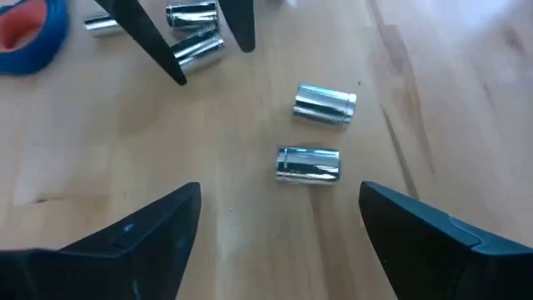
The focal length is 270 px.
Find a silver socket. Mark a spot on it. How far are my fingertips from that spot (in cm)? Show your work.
Where the fingertips would meet: pixel (292, 194), depth ≈ 10.9 cm
Silver socket: pixel (308, 166), depth ≈ 11.4 cm
Ahead = object depth − fingertip depth = 11.4 − 10.9 = 0.5 cm
Right of the fingertips ≈ 0.7 cm
Down from the fingertips ≈ -1.1 cm
Distance = √(ahead² + right² + down²) = √(0.5² + 0.7² + (-1.1)²) = 1.4 cm
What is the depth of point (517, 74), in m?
0.14
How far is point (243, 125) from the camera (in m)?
0.13
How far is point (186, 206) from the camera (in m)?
0.09
